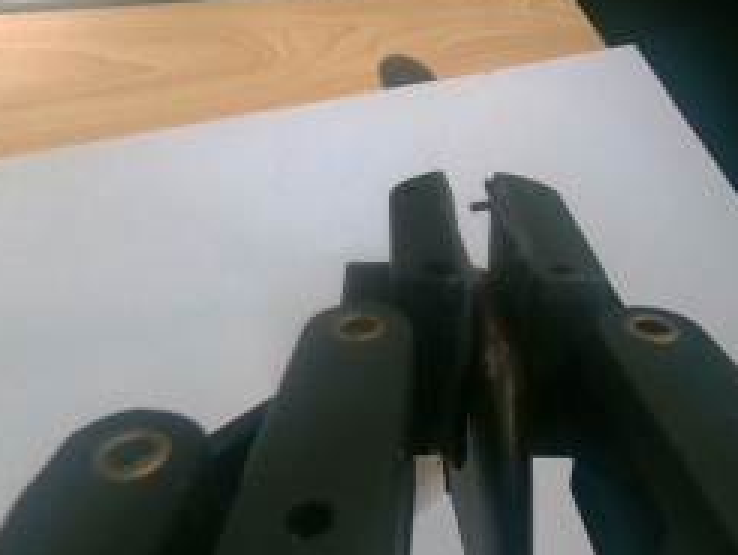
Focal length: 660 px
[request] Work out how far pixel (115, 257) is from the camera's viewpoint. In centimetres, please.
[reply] 30.4 cm
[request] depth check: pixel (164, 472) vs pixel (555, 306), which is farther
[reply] Pixel (555, 306)
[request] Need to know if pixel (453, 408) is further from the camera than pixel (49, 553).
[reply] Yes
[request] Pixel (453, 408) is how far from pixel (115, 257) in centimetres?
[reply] 24.9 cm
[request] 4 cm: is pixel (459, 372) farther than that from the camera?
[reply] Yes
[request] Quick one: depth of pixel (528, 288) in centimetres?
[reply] 8.6 cm
